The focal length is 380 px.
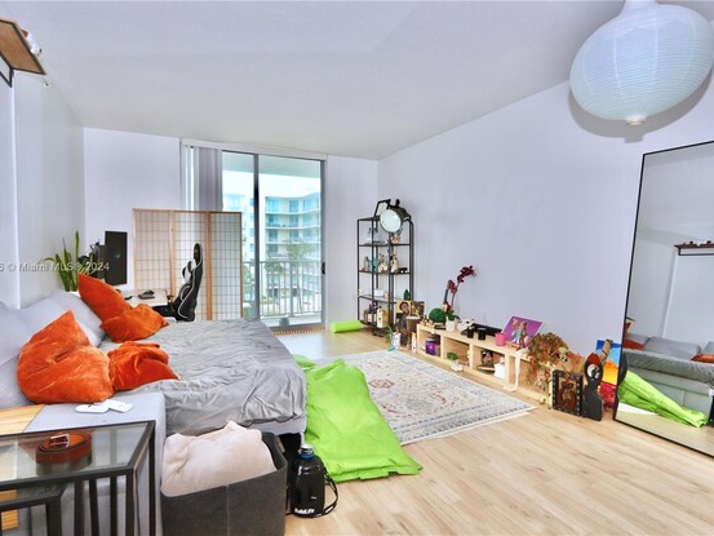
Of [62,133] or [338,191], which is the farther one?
[338,191]

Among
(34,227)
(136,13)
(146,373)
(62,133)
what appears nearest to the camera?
(146,373)

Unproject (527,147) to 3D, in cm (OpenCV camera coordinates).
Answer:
(161, -114, 363)

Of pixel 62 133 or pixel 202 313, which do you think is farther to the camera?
pixel 202 313

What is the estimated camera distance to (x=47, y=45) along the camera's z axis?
2.68 m

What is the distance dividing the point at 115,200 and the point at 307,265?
104 inches

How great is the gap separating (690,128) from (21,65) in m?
4.15

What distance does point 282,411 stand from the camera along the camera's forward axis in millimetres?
1939

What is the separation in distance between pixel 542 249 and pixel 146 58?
3.59 meters

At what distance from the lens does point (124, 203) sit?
15.5 feet

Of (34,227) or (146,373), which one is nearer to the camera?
(146,373)

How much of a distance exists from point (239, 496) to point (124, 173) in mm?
4543

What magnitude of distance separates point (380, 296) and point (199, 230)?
2643mm

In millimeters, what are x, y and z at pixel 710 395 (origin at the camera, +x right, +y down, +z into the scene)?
(2163, 782, 2344)

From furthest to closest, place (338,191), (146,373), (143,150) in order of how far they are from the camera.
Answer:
1. (338,191)
2. (143,150)
3. (146,373)

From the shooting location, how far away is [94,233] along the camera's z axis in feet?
15.1

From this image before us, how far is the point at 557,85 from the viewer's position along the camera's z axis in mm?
3308

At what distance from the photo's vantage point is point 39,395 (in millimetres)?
1479

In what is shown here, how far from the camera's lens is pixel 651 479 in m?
2.05

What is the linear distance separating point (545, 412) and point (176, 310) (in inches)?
139

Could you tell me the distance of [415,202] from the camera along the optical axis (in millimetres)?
5288

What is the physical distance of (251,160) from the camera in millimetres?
5440

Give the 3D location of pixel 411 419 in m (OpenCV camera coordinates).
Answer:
(0.38, 1.07, 2.73)
